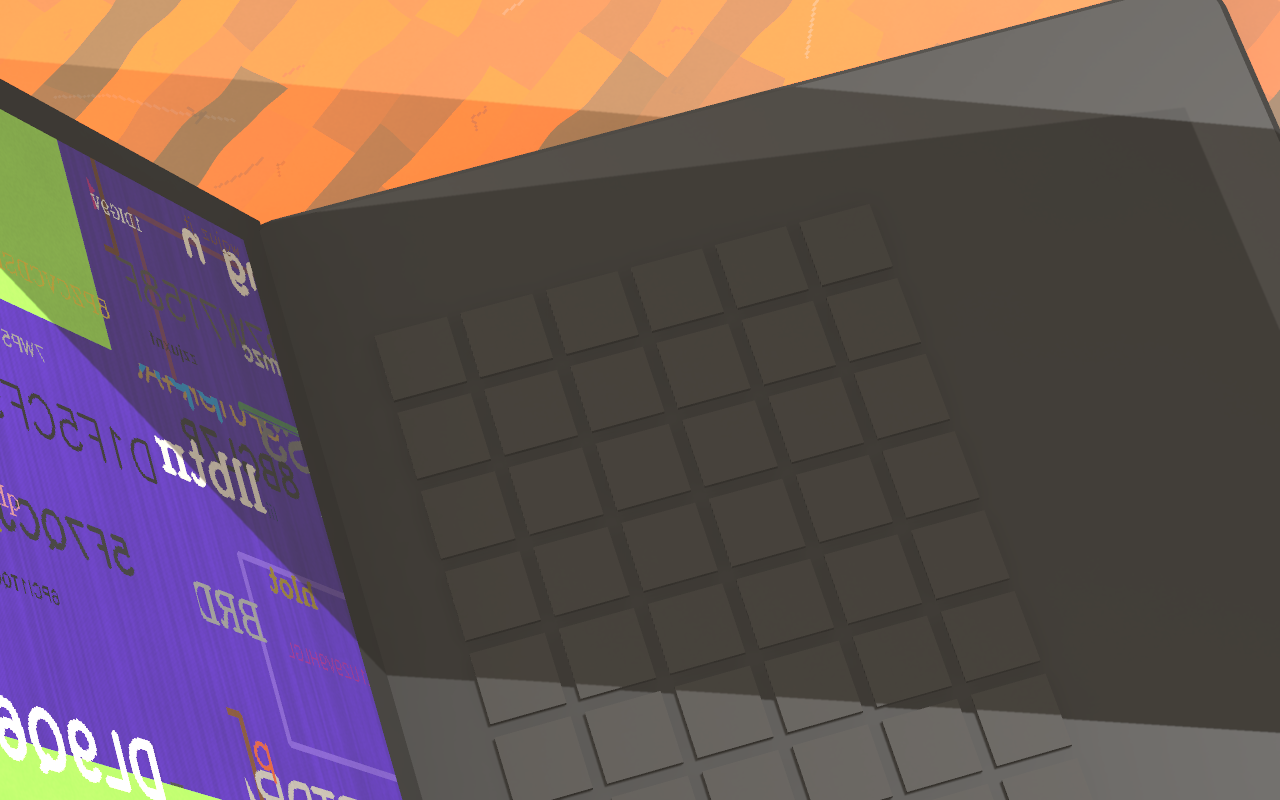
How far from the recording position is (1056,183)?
766mm

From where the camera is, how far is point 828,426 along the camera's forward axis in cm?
74.0

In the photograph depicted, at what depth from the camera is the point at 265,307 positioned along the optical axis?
2.450 feet

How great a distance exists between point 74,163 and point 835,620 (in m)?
0.180

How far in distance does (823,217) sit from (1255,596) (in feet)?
0.407

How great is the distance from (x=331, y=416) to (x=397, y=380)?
0.016 m

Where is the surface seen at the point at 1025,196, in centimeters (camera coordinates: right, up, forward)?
(8.4, 4.4, 76.5)

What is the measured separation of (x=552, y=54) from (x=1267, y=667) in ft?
0.700

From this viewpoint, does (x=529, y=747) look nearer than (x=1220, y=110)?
Yes

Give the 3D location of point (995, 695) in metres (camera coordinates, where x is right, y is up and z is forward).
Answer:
(0.072, -0.060, 0.713)

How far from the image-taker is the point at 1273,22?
0.798 meters

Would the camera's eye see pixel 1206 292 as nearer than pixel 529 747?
No

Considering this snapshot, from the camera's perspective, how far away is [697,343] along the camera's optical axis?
2.456 feet

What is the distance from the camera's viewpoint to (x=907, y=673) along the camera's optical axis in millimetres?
715

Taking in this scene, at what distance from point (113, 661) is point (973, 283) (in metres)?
0.224

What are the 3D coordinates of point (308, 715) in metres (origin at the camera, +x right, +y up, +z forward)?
(-0.064, -0.061, 0.677)

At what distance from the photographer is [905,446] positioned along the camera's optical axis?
2.420ft

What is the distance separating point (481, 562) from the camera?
0.727 meters

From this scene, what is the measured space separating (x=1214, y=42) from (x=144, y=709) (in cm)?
29.9

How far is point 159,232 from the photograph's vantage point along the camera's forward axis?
71.7 centimetres
